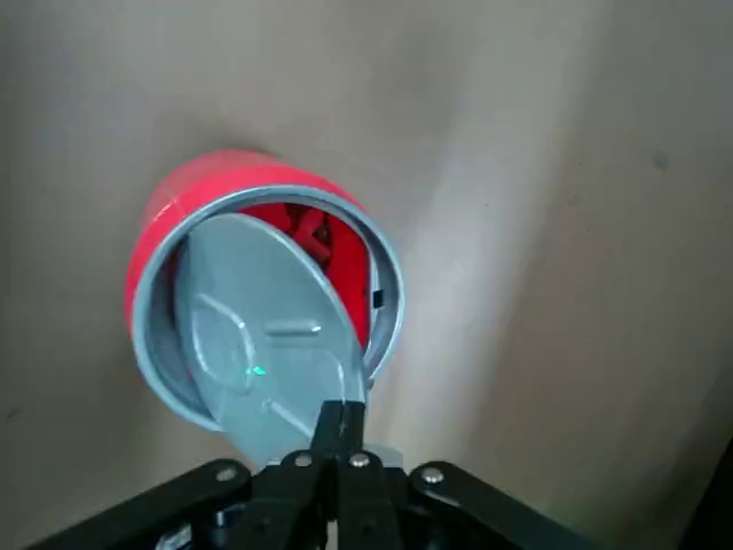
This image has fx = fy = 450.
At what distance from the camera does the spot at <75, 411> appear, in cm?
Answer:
Approximately 43.9 cm.
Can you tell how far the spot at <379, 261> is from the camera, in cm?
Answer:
About 30.2 cm from the camera.
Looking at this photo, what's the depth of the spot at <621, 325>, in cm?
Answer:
72.8 cm.
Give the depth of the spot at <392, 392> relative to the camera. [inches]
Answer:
Looks like 23.0 in.
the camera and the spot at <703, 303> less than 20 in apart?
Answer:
nope
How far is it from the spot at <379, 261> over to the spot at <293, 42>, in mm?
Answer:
Around 251 mm, point to point.
